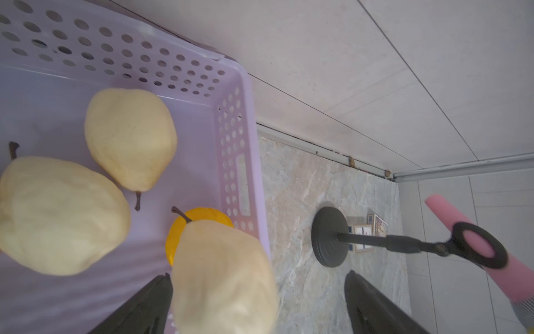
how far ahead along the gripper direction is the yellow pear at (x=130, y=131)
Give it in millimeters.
95
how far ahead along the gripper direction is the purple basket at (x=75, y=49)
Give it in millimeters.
135
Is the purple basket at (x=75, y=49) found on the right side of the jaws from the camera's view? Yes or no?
no
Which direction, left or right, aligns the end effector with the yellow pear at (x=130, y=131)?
left
